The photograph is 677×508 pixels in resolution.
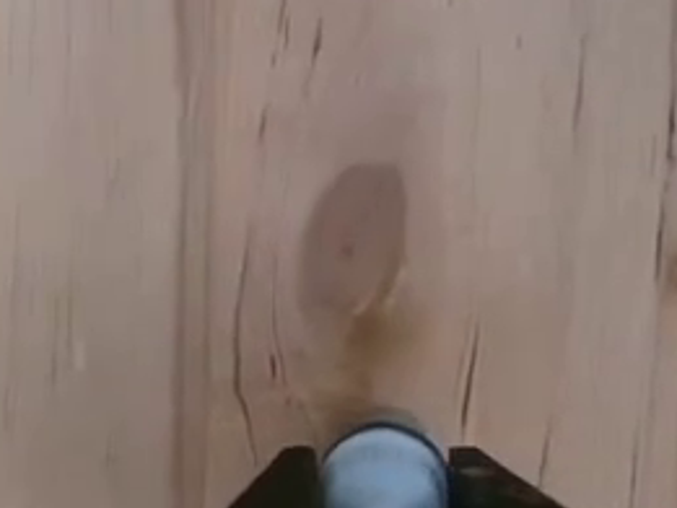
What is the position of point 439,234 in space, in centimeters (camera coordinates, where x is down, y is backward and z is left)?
(-0.3, -13.7, -1.6)

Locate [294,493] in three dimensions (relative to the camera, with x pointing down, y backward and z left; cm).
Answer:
(2.5, -8.6, 0.5)

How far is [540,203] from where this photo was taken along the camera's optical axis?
0.136 m

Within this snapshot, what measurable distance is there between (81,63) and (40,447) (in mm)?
67

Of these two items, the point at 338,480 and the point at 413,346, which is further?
the point at 413,346

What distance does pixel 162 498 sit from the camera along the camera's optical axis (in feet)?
0.452

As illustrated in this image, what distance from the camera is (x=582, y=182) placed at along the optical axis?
0.135 m

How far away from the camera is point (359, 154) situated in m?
0.140

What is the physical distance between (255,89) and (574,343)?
67 mm

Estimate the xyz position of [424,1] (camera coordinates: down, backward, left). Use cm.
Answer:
(-4.1, -14.2, -1.4)

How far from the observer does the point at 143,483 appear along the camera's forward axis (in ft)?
0.455

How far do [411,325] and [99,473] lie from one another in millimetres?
59

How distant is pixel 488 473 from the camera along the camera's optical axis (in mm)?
94

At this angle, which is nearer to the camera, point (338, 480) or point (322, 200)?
point (338, 480)

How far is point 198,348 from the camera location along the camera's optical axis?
0.460 feet

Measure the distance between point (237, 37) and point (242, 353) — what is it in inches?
2.10

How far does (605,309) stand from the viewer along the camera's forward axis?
0.132 metres

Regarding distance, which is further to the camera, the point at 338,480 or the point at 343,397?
the point at 343,397

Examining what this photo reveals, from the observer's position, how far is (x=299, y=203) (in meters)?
0.141

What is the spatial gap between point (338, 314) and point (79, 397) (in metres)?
0.047
